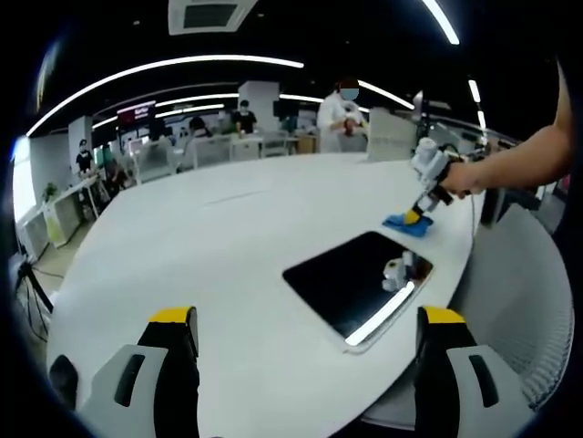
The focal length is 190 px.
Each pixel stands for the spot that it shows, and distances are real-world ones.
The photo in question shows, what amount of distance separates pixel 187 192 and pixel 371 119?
1.11m

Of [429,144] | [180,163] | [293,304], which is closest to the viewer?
[293,304]

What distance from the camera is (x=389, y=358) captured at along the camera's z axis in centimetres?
16.0

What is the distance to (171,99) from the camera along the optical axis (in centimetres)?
328.0

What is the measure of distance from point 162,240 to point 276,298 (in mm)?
310

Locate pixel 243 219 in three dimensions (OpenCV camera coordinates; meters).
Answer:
(-0.138, -0.007, 0.455)

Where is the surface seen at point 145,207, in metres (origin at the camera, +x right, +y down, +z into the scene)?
(-0.563, -0.053, 0.532)

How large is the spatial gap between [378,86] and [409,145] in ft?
13.44

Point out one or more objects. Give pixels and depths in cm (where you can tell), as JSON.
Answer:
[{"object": "mirror", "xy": [351, 281]}, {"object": "blue cleaning cloth", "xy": [404, 228], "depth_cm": 40.1}]

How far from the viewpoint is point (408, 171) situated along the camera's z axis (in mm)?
1065

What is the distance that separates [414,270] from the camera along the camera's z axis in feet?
0.93

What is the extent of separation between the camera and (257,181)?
0.75 meters

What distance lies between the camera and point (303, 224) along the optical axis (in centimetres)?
43.6

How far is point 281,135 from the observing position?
3.14m

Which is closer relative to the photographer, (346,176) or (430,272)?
(430,272)

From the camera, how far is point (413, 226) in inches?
15.42

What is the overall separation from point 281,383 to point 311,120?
5.25 m
